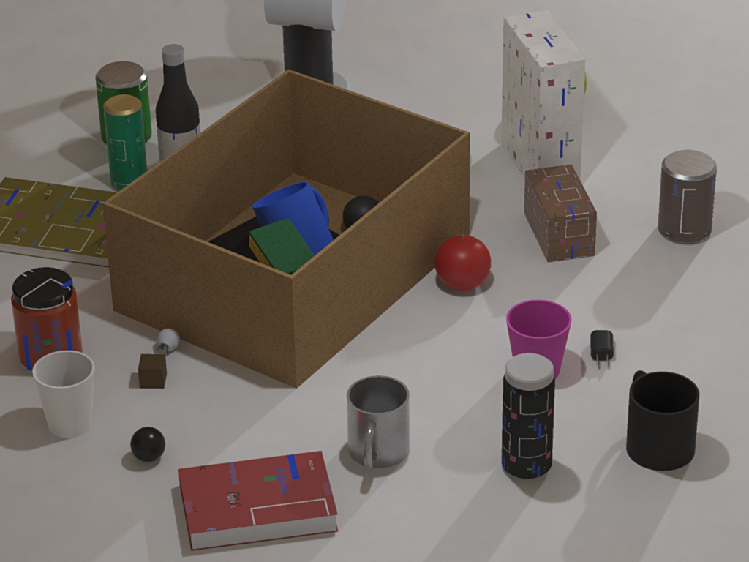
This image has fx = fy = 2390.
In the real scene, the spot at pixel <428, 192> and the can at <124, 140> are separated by 47 centimetres, point to point.
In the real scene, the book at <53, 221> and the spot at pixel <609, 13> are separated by 100 centimetres, point to point.
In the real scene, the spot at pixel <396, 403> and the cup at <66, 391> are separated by 40 centimetres, point to point.
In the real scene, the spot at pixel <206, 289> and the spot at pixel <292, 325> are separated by 13 centimetres, point to point.
